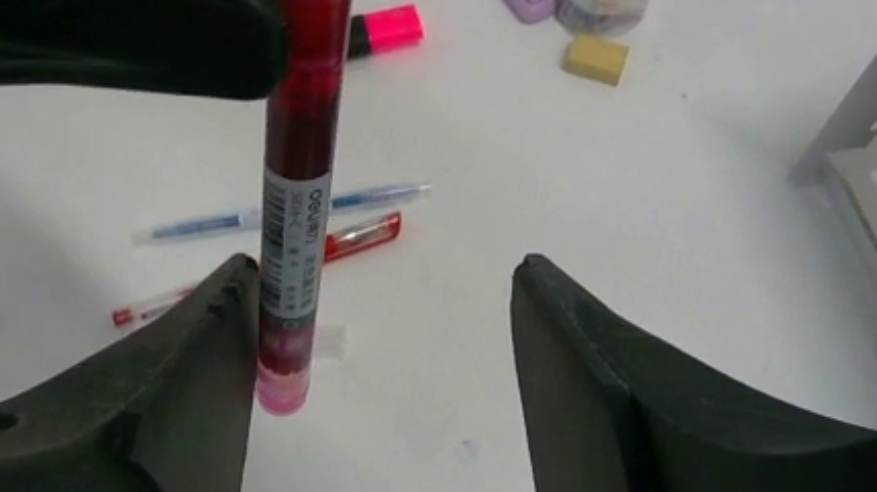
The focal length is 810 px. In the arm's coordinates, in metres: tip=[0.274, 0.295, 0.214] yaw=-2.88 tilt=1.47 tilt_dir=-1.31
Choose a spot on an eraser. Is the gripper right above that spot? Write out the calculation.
Eraser: at (594, 58)
Spot straight below the gripper: (387, 277)
Gap right in the image ≈ 0.113 m
Gap up in the image ≈ 0.245 m
Image right, in the arm's axes = (cos(yaw), sin(yaw)) = (cos(-2.88), sin(-2.88)) = (-0.966, -0.259)
Image up, in the arm's axes = (-sin(yaw), cos(yaw)) = (0.259, -0.966)
Move = gap right * image right + gap up * image up = 0.113 * (-0.966, -0.259) + 0.245 * (0.259, -0.966) = (-0.046, -0.266) m
Target = tip + move = (0.274, 0.295) + (-0.046, -0.266) = (0.228, 0.029) m
Distance to move = sqrt((-0.046)^2 + (-0.266)^2) = 0.270 m
Lined up (within 0.02 m)? 0.270 >= 0.02, so no
